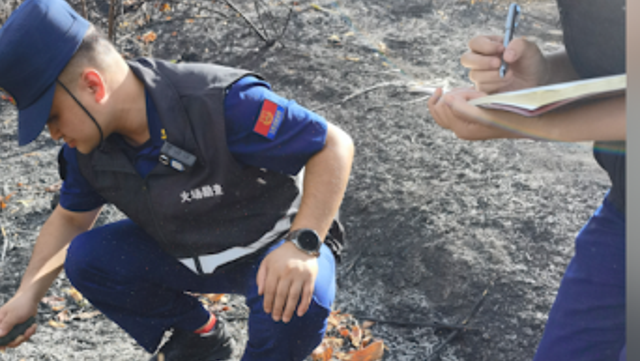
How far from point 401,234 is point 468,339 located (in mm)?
650

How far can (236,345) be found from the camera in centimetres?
251

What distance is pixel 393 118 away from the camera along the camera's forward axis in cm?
388

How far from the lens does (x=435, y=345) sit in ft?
8.35

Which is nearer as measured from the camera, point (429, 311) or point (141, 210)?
point (141, 210)

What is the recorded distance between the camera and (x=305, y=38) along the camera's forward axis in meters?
4.82

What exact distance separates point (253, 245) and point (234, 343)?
65 cm

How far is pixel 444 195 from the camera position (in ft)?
10.7

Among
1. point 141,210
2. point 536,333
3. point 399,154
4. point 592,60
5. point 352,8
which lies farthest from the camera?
point 352,8

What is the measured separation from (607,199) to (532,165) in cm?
210

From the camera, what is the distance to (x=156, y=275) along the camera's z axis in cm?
211

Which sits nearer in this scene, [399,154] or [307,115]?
[307,115]

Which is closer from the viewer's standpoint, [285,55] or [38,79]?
[38,79]

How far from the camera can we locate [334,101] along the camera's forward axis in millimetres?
4047

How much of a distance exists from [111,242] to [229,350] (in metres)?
0.59

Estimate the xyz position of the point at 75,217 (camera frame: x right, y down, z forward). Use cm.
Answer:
(-71, 11, 204)

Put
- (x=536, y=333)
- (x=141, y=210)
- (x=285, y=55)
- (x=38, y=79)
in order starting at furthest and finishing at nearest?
(x=285, y=55) > (x=536, y=333) > (x=141, y=210) > (x=38, y=79)

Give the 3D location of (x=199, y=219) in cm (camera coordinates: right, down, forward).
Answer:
(-33, 11, 195)

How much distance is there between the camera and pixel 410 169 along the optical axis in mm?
3479

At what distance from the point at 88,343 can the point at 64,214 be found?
23.1 inches

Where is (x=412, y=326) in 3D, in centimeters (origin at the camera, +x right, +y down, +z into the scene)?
(32, 52, 264)

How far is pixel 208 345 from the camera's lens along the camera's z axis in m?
2.30

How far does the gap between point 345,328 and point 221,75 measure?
3.72 feet
